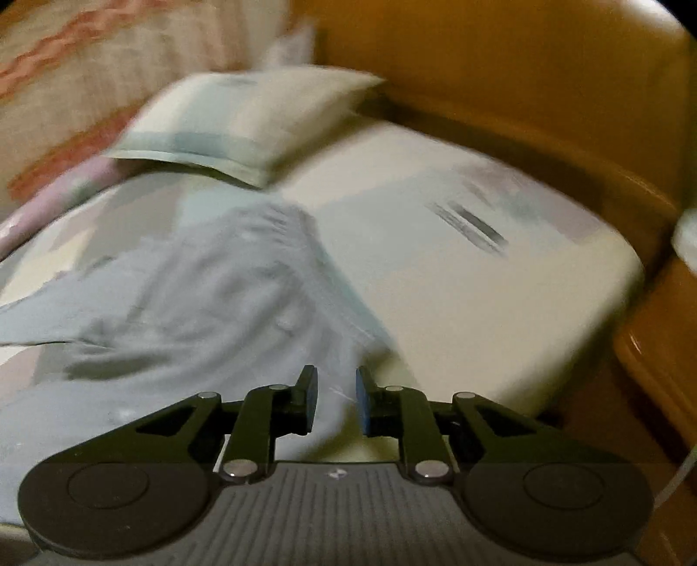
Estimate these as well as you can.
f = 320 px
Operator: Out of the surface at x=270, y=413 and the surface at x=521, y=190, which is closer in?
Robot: the surface at x=270, y=413
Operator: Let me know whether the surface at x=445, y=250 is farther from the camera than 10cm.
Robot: yes
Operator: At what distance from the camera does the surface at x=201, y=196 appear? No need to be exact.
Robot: 50cm
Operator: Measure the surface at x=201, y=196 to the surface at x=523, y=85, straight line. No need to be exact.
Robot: 54cm
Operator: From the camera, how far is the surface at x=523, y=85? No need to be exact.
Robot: 34cm
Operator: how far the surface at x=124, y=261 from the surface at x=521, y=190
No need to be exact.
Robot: 54cm
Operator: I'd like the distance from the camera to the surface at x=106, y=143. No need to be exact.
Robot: 176cm
